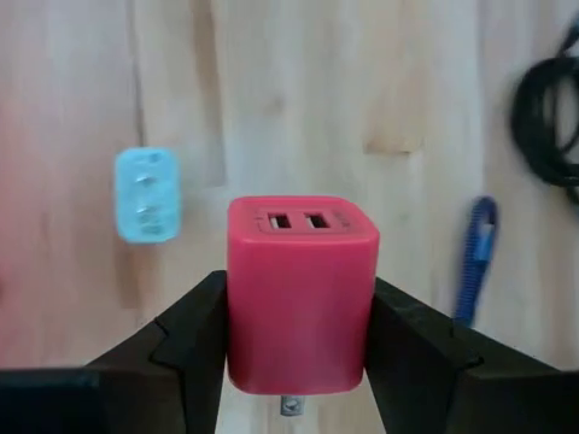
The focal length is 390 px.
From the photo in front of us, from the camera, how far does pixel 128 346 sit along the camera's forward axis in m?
0.062

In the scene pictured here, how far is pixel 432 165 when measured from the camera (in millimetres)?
267

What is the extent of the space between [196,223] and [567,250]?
274 millimetres

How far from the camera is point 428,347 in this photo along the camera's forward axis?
0.070 meters

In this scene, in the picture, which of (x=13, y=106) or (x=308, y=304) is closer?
(x=308, y=304)

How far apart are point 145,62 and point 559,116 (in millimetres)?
287

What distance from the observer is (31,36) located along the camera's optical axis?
0.189 m

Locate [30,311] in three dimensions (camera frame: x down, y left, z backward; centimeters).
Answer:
(5.0, 13.7, -19.3)

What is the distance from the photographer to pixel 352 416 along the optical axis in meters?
0.256

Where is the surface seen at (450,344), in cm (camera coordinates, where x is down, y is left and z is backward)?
(2.2, -2.7, -6.8)

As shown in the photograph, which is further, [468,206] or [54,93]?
[468,206]

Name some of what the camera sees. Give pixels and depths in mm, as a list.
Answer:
- pink cube-shaped plug block (302, 289): 82 mm

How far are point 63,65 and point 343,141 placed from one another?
163 mm

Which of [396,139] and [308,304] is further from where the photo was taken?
[396,139]

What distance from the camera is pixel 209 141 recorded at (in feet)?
0.723

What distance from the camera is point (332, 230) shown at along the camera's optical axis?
0.280 ft

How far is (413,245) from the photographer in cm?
26.5

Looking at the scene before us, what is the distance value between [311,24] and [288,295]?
8.03 inches
